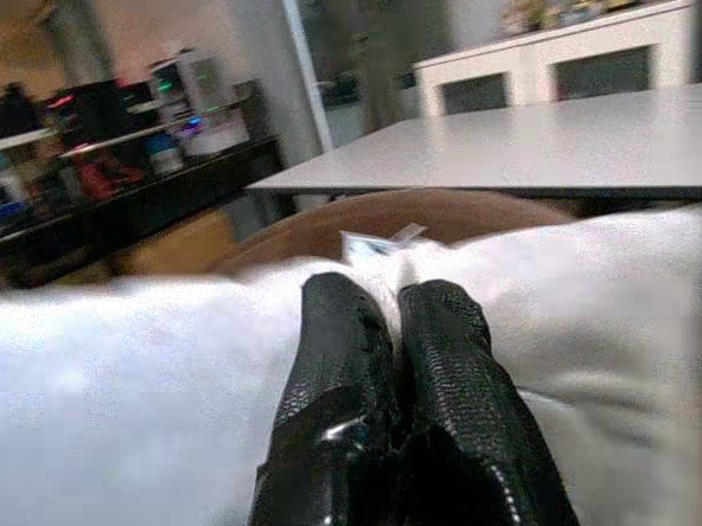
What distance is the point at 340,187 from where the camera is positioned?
0.962m

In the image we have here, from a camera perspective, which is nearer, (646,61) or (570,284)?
(570,284)

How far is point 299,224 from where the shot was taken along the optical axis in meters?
0.869

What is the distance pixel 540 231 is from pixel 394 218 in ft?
2.196

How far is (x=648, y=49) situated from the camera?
1.015 m

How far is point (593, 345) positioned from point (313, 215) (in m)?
0.784

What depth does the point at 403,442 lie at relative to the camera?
0.209 feet

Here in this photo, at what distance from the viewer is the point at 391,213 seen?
0.803 m

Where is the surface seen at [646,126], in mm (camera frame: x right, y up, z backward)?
(532, 247, -862)

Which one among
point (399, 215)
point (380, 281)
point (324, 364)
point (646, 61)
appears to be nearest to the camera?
point (324, 364)

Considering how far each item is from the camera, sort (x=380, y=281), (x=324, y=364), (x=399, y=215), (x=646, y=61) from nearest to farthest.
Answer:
(x=324, y=364), (x=380, y=281), (x=399, y=215), (x=646, y=61)

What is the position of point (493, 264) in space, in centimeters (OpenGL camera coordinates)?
(3.5, 0.0, -11.9)

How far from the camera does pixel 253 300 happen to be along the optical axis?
0.109m

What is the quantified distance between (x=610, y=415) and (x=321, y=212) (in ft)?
2.570

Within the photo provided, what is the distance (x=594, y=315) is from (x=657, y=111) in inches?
38.21

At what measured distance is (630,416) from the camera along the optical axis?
0.103 meters

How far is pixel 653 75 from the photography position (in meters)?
1.029

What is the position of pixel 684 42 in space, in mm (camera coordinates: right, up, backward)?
(678, 449, -971)

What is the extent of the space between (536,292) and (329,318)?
59 millimetres

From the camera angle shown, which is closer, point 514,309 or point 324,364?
point 324,364

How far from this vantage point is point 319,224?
85.3 cm

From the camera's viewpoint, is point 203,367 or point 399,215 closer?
point 203,367
